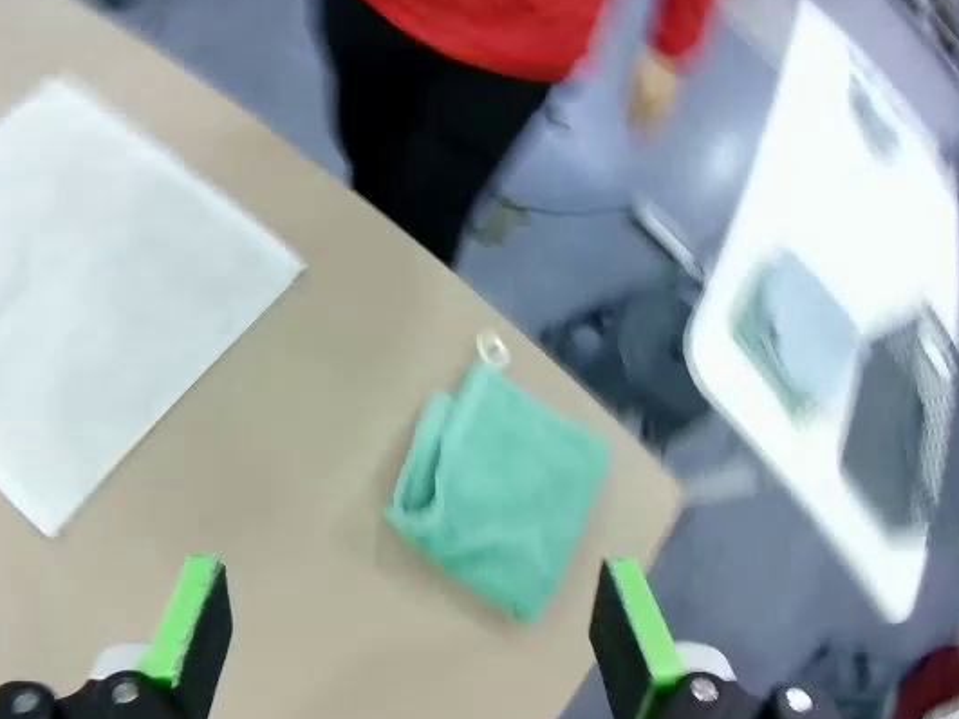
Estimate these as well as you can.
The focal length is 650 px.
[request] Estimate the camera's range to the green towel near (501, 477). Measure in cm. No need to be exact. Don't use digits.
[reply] fifty-nine centimetres
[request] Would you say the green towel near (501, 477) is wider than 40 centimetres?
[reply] no
